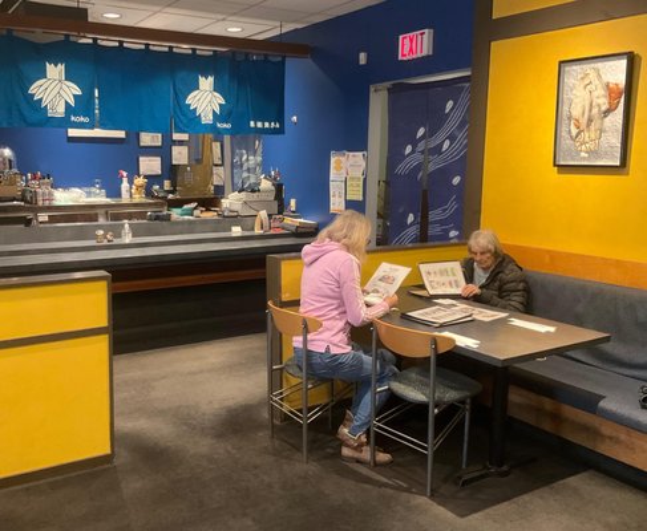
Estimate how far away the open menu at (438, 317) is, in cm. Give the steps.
Edge pixels: (405, 318), (467, 309)
True span ≈ 33.5 cm
Apparent span = √((467 - 405)² + (318 - 309)²) = 63 px
Focal length ≈ 660 px
Distance = focal length · true span / apparent span = 660 · 33.5 / 63 = 351.0 cm
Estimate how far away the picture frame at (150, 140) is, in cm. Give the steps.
Edge pixels: (138, 139), (162, 139)
True span ≈ 32.8 cm
Apparent span = 162 - 138 = 24 px
Distance = focal length · true span / apparent span = 660 · 32.8 / 24 = 902.0 cm
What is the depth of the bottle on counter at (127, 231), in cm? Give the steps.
Edge pixels: (126, 220), (126, 242)
True span ≈ 20.2 cm
Apparent span = 242 - 220 = 22 px
Distance = focal length · true span / apparent span = 660 · 20.2 / 22 = 606.0 cm
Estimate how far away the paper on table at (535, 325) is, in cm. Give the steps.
Edge pixels: (507, 320), (555, 331)
True span ≈ 25.4 cm
Apparent span = √((555 - 507)² + (331 - 320)²) = 49 px
Distance = focal length · true span / apparent span = 660 · 25.4 / 49 = 342.1 cm
